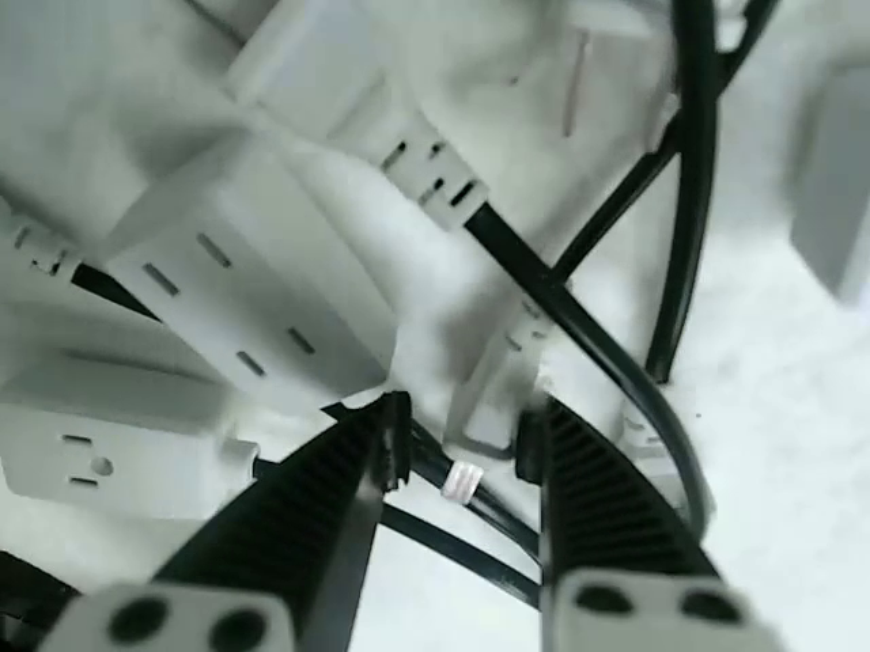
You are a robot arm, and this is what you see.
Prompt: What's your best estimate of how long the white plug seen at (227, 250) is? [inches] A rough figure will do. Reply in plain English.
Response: Tip to tip, the white plug seen at (227, 250) measures about 2 inches.

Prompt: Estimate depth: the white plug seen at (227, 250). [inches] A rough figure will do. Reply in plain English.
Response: Seen from the camera, the white plug seen at (227, 250) lies at a depth of 4 inches.

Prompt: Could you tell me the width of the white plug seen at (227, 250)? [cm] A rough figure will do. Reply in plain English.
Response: Measured across, the white plug seen at (227, 250) comes to 3 centimeters.

